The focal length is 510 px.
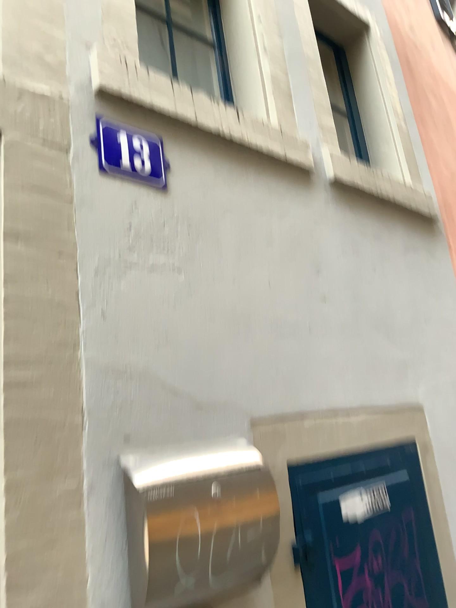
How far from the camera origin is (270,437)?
142cm

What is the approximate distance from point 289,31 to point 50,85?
51.1 inches

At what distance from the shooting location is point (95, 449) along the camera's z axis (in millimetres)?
1067

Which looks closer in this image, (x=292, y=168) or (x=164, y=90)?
(x=164, y=90)

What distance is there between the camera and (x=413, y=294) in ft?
7.31

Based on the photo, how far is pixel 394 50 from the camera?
2.94 m

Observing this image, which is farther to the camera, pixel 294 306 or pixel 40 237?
pixel 294 306

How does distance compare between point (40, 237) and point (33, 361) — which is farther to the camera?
point (40, 237)

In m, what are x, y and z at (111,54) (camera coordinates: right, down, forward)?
(-0.33, -0.69, 1.42)

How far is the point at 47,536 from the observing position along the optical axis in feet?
3.17

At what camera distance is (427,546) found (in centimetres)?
179

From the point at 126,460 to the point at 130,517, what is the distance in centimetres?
12

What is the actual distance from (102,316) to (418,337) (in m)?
1.48

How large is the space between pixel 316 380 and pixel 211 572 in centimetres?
72

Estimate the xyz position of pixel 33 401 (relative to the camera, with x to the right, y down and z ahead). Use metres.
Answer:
(-0.39, 0.20, 1.02)

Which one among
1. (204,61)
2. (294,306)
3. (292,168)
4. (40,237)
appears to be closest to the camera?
(40,237)

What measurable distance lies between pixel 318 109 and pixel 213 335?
1226 millimetres

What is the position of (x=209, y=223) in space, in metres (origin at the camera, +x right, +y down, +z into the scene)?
(-0.06, -0.23, 1.49)

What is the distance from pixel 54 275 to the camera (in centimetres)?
112

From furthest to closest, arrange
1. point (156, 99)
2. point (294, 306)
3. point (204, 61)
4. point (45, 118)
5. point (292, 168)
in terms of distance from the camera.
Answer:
point (204, 61), point (292, 168), point (294, 306), point (156, 99), point (45, 118)

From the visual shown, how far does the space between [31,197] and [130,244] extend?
0.85 ft

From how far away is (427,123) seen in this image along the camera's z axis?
9.91 feet

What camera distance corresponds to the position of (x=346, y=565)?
4.87 ft
